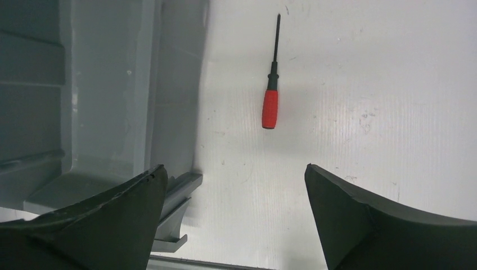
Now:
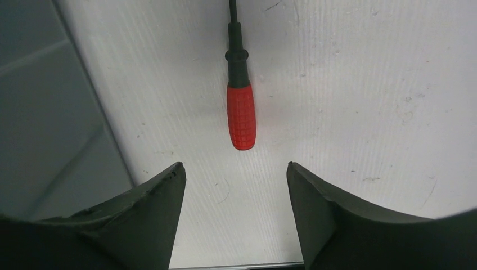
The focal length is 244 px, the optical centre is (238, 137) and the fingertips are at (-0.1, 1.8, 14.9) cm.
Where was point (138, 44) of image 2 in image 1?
[228, 67]
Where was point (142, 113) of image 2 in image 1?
[216, 104]
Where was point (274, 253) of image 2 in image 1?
[274, 254]
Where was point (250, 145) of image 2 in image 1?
[271, 126]
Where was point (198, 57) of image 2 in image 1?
[254, 76]
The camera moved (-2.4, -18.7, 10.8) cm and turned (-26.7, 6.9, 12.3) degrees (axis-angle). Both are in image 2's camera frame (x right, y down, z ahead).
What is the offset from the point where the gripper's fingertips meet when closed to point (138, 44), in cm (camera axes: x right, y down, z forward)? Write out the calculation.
Match in image 1: (228, 67)
Lens distortion: small
With the camera's turn undone = (228, 67) rotated by (26.7, -6.9, -12.3) degrees = (156, -81)
Disparity in y = -81 - 44 = -125 px
Pixels from centre = -81 - 137 = -218 px
Depth = (focal length * move down - pixels from centre * move ahead) / disparity = (244 * (-18.7) - (-218) * 10.8) / (-125) = (-4562.8 - (-2354.4)) / (-125) = -2208.4 / (-125) = 17.7 cm
Right of the camera ~ -7.4 cm
Down from the camera ~ -6.8 cm
Offset = (right, down, depth) - fingertips = (-7.4, -6.8, 17.7) - (-0.1, 1.8, 14.9) = (-7.3, -8.6, 2.8) cm
Between the fingers? no
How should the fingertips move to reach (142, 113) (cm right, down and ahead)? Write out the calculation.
Match in image 1: (216, 104)
Lens distortion: small
With the camera's turn undone = (216, 104) rotated by (26.7, -6.9, -12.3) degrees = (156, -21)
Disparity in y = -21 - 113 = -134 px
Pixels from centre = -21 - 137 = -158 px
Depth = (focal length * move down - pixels from centre * move ahead) / disparity = (244 * (-18.7) - (-158) * 10.8) / (-134) = (-4562.8 - (-1706.4)) / (-134) = -2856.4 / (-134) = 21.3 cm
Right of the camera = (x - centre x) * depth / focal length = (142 - 238) * 21.3 / 244 = -8.4 cm
Down from the camera = (y - centre y) * depth / focal length = (113 - 137) * 21.3 / 244 = -2.1 cm
Offset = (right, down, depth) - fingertips = (-8.4, -2.1, 21.3) - (-0.1, 1.8, 14.9) = (-8.3, -3.9, 6.4) cm
Between the fingers? no
